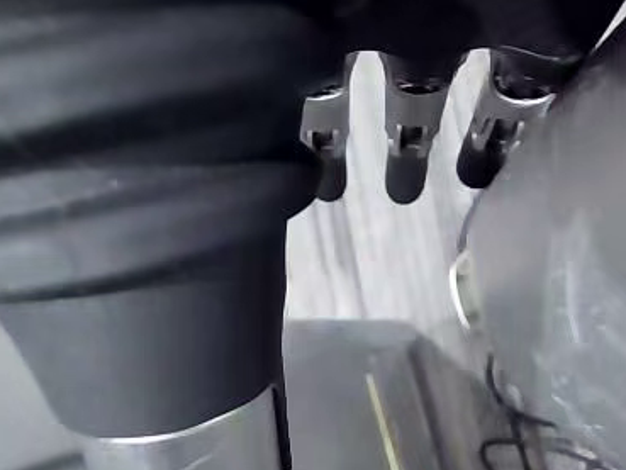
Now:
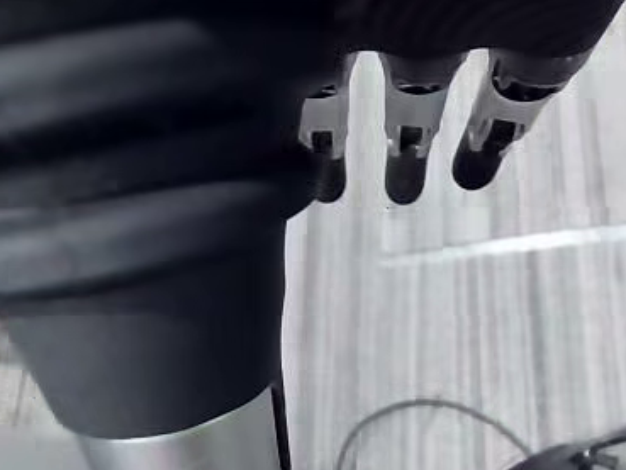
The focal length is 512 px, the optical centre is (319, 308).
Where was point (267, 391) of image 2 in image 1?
on the gripper
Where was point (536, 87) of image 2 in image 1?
on the gripper
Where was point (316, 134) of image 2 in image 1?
on the gripper
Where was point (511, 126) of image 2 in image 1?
on the gripper
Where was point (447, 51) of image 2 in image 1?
on the gripper
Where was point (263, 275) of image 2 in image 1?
on the gripper
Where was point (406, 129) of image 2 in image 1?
on the gripper
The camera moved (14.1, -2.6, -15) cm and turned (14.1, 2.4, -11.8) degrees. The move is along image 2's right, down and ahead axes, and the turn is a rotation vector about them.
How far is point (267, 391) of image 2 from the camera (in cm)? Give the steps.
Match in image 1: it moves with the camera, so can't triangulate
Depth by eye ≈ 7.7 cm
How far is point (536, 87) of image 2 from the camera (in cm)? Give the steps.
Match in image 1: it moves with the camera, so can't triangulate
Depth by eye ≈ 12.4 cm
